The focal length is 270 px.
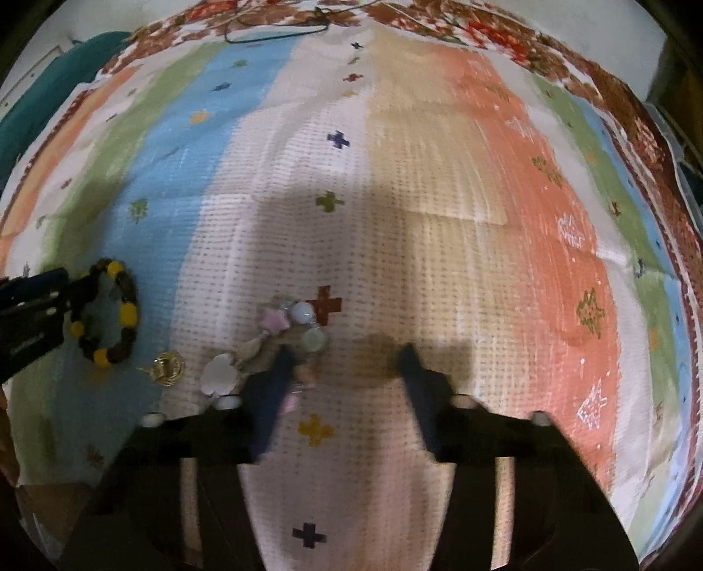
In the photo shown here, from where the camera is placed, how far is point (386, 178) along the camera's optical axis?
15.8 cm

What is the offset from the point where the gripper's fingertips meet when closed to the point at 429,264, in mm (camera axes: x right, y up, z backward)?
(40, 48, -9)

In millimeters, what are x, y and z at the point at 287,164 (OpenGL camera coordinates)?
(-40, 78, -157)

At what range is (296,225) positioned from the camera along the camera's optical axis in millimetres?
142

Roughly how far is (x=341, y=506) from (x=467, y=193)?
19.3cm

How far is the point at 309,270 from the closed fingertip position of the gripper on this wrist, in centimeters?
5.0

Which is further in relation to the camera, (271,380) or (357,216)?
(357,216)

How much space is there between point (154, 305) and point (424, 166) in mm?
190

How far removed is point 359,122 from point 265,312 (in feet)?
0.505

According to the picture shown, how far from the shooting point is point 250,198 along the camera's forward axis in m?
0.148

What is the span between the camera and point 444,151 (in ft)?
0.571

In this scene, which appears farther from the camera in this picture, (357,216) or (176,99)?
(176,99)

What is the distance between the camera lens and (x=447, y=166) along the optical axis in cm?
16.8

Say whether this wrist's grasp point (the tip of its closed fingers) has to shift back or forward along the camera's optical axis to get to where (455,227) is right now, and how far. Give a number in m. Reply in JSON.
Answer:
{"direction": "forward", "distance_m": 0.019}

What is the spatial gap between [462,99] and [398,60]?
0.321ft

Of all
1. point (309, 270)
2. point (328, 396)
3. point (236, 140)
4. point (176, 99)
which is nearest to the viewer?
point (328, 396)

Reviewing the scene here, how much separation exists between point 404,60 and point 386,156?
209mm

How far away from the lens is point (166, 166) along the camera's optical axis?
0.524ft

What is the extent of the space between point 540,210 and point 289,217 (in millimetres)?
182

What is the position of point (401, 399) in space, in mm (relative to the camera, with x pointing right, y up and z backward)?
(23, -51, -114)

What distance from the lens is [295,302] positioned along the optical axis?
0.418 ft

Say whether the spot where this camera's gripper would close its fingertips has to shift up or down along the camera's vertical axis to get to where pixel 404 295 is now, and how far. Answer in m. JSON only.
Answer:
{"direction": "up", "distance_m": 0.032}

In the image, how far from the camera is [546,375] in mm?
122

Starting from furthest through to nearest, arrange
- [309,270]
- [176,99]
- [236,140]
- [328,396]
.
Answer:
[176,99]
[236,140]
[309,270]
[328,396]

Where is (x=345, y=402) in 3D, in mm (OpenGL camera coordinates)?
(-2, -51, -112)

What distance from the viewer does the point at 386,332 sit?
124 millimetres
